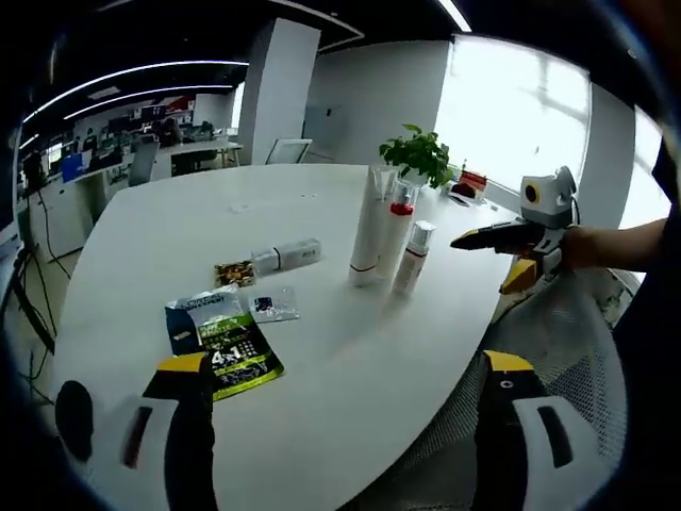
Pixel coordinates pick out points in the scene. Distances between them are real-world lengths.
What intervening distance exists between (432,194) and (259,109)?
245.2 centimetres

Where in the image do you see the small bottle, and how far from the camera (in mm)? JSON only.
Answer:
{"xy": [412, 260], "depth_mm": 310}

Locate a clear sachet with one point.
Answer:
(273, 307)

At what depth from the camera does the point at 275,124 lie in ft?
8.341

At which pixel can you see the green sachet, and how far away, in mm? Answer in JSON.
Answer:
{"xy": [226, 345], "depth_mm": 215}

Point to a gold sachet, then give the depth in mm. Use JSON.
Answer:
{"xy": [233, 274], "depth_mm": 324}

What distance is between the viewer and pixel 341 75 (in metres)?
2.763

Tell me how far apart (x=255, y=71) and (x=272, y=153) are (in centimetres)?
219.3

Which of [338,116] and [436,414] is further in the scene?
[338,116]

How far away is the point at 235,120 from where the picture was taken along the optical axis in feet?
14.851

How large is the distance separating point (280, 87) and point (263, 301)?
308.5cm

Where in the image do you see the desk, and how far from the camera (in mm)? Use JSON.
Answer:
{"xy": [160, 225], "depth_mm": 410}

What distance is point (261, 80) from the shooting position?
2.043 metres

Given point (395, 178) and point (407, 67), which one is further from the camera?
point (407, 67)

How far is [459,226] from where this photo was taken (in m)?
0.744

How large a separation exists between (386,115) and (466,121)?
1077 mm

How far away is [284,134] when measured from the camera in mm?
2743

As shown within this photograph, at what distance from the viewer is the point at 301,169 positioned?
3.509 ft

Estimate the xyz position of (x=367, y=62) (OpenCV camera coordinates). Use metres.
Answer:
(0.320, -2.852, 2.411)

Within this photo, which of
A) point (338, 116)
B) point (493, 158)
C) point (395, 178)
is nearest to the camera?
point (395, 178)

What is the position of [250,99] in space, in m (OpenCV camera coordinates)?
(-1.277, -2.084, 2.287)

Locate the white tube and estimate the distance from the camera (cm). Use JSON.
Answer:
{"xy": [368, 225], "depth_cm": 30.0}

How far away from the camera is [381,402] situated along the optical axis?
19.4 centimetres
